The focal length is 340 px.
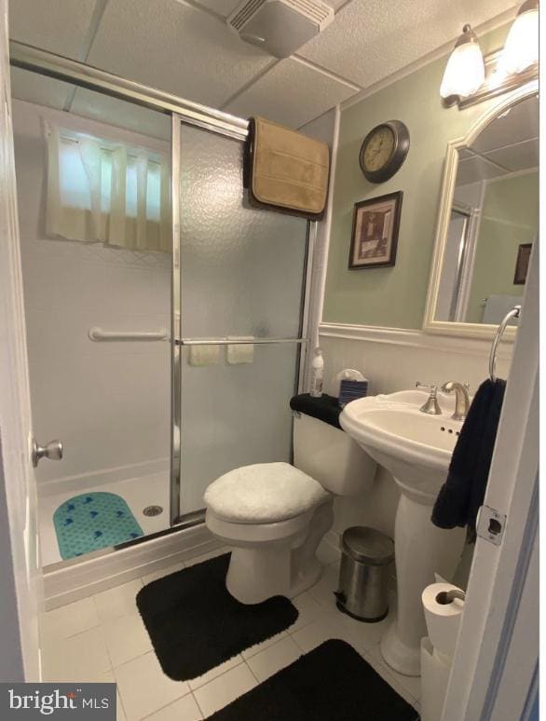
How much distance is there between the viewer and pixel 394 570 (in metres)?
1.50

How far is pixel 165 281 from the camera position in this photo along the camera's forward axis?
226cm

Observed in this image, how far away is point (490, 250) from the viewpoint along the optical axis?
1162mm

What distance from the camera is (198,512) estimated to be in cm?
172

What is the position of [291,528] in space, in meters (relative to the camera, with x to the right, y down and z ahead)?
(0.07, 0.64, 1.31)

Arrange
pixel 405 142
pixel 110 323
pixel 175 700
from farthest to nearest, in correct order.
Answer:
pixel 110 323, pixel 405 142, pixel 175 700

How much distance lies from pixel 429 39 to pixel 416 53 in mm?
72

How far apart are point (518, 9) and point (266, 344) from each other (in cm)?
147

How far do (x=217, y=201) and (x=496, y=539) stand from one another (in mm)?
1534

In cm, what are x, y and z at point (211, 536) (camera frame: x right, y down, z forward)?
(-31, 88, 172)

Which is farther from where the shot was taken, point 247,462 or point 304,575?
point 247,462

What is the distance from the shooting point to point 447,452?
873 mm

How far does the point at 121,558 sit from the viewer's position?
149 centimetres

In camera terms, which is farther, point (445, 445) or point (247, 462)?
point (247, 462)

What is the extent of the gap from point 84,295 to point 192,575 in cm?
161

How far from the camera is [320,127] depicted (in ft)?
5.71

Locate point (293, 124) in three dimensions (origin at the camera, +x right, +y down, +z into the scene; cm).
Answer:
(11, -125, 182)

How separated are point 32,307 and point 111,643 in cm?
163

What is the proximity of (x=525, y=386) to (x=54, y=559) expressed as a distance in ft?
6.15

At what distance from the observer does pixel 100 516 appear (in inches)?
74.3

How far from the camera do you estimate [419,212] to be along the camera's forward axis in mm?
1352

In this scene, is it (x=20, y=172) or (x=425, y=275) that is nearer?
(x=425, y=275)

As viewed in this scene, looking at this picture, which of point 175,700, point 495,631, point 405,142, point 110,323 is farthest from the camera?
point 110,323
